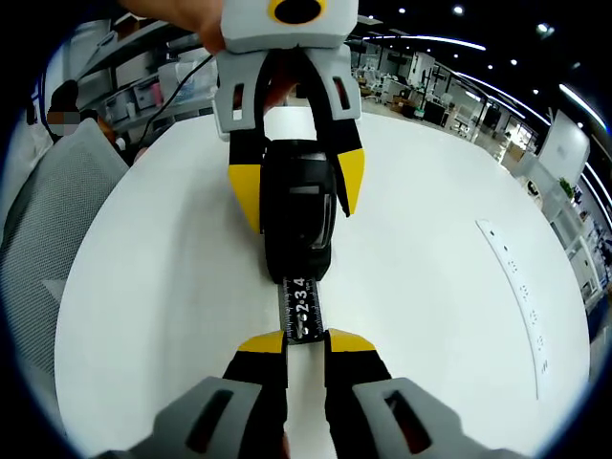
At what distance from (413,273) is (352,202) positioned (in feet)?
0.285

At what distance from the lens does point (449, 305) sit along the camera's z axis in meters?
0.141

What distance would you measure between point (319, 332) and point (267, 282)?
0.055m

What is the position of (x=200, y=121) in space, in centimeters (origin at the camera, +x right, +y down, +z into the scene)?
(-26.7, -27.9, 38.5)

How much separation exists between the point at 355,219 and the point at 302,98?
13.877ft

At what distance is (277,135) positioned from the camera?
321mm

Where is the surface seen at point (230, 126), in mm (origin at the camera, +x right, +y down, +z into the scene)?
(-48, -67, 104)

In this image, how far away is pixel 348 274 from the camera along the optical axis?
0.156 m

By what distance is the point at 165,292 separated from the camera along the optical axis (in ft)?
0.423

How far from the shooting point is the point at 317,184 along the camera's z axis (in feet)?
0.345

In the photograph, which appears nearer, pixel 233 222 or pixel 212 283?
pixel 212 283

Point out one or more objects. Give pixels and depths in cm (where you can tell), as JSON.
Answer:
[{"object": "black tape measure case", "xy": [298, 215], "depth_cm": 10.9}, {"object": "white power strip", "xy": [525, 297]}]

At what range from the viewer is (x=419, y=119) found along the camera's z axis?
346.8 cm

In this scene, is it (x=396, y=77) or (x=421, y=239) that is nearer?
(x=421, y=239)

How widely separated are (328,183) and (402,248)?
113mm

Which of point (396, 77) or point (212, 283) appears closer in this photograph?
point (212, 283)

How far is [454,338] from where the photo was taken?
0.120 m

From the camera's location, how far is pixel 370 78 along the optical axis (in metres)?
3.726
